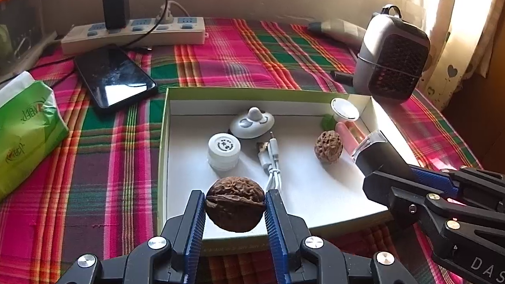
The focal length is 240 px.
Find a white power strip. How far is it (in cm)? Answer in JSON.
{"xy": [186, 30], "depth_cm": 35.0}
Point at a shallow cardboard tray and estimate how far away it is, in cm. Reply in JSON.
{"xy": [326, 195], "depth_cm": 19.6}
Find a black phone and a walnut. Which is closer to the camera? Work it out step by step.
Black phone: at (114, 81), depth ~ 25.9 cm
Walnut: at (235, 200), depth ~ 10.8 cm
Compare the depths: 10.8 < 25.9
Closer to the camera: walnut
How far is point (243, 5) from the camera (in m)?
0.497
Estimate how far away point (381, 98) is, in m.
0.313
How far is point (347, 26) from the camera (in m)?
0.444
